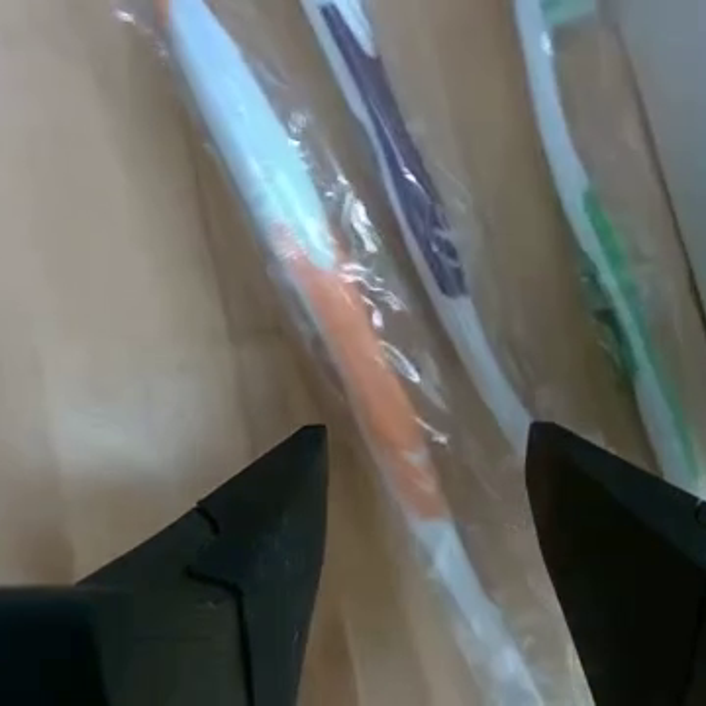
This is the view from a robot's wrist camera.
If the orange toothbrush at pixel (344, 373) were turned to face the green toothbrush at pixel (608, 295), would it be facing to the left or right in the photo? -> right
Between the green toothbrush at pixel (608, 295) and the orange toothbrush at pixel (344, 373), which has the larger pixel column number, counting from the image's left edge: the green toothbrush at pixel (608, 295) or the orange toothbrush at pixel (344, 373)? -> the green toothbrush
